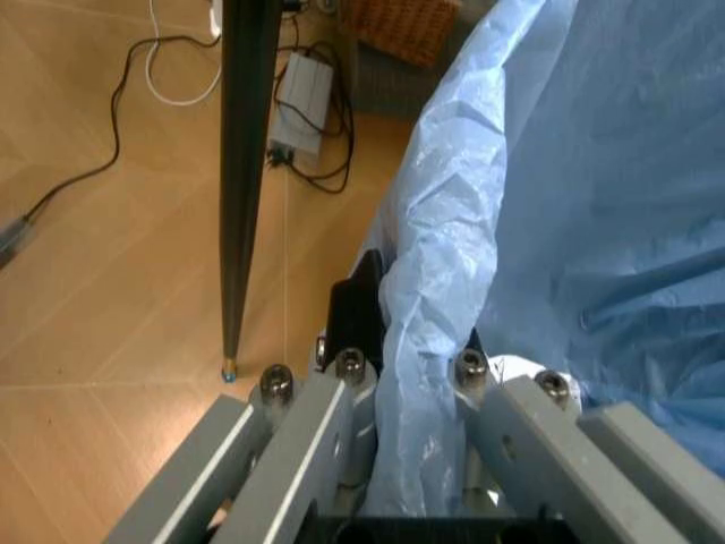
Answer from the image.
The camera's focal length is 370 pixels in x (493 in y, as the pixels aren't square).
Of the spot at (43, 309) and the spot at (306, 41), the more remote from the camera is the spot at (306, 41).
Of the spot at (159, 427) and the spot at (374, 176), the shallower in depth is the spot at (159, 427).
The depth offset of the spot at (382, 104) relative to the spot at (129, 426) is 39.0 cm.
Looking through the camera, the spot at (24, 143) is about 85.2 cm away.
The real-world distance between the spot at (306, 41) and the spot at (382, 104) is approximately 29.2 cm.
